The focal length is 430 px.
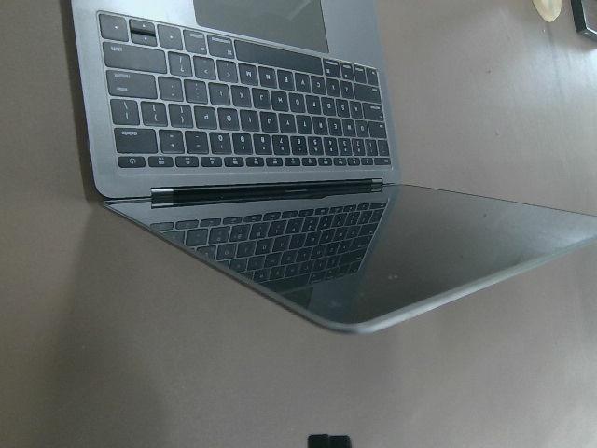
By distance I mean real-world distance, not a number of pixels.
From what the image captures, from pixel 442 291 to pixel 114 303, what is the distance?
20.6 centimetres

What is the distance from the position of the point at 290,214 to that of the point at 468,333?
0.353m

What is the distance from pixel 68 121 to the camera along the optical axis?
263 millimetres

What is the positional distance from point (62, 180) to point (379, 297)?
21.1 cm

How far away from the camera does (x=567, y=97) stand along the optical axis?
0.850m

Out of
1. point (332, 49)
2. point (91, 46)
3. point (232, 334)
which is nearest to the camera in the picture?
point (91, 46)

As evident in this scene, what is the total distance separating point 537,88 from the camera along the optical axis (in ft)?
2.469

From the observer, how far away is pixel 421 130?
1.663ft

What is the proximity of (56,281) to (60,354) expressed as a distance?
0.136 feet

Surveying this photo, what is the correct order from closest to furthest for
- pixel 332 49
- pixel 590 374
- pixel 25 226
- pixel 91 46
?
pixel 25 226 < pixel 91 46 < pixel 332 49 < pixel 590 374

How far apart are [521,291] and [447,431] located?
25.6 cm

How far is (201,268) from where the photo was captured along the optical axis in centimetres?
30.8

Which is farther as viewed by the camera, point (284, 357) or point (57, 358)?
point (284, 357)

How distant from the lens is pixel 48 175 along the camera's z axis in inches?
9.94

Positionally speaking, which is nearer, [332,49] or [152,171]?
[152,171]

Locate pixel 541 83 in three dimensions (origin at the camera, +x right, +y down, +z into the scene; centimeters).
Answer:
(43.1, -25.4, 76.8)

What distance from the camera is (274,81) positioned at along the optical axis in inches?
14.11

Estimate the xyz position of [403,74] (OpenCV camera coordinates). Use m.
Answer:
(0.119, -0.174, 0.496)

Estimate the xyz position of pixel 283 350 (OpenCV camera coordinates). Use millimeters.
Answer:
(-13, 98, 345)

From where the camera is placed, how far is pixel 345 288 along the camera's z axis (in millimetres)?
141

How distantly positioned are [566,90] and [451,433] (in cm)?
72.0

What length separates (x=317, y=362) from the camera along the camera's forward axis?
365 mm

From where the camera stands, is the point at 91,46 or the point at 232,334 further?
the point at 232,334
